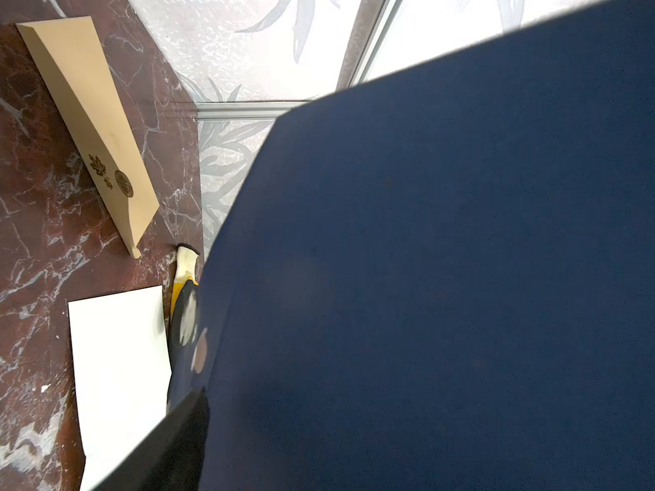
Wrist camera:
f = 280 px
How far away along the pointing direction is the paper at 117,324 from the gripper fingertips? 18 centimeters.
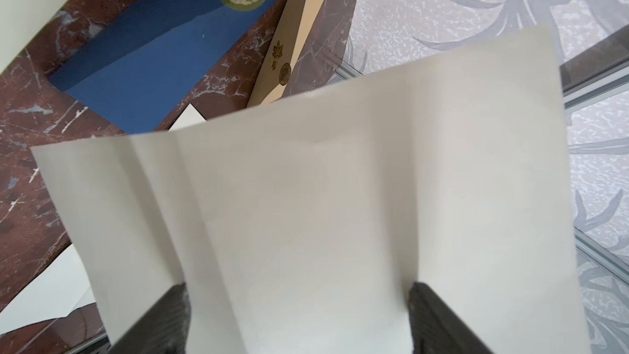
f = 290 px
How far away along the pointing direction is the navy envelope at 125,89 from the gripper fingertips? 15 centimeters.
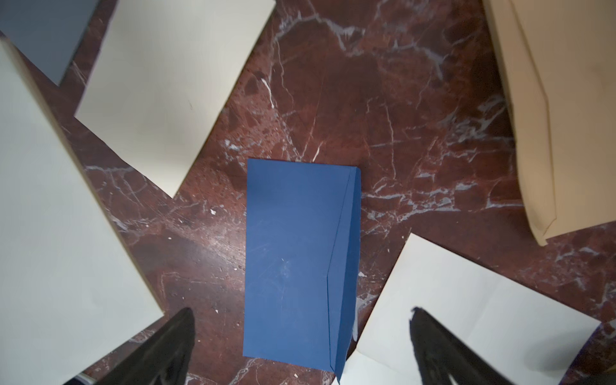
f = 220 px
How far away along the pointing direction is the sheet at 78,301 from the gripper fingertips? 2 centimeters.
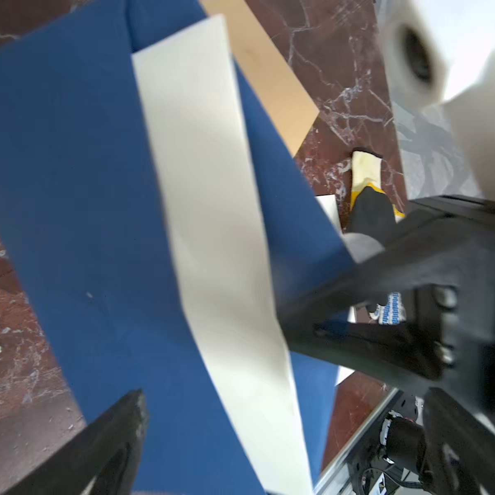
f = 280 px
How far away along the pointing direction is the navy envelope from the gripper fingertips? 5 centimeters.
